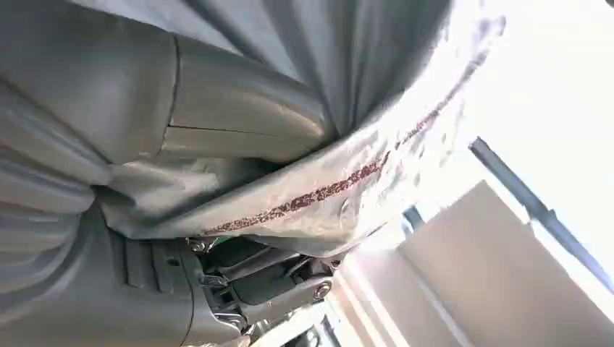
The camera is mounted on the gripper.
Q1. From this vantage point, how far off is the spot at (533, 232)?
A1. 273 cm

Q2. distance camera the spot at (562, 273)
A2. 262 cm

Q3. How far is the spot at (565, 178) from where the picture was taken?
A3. 254 cm

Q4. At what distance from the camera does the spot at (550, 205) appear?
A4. 268 cm

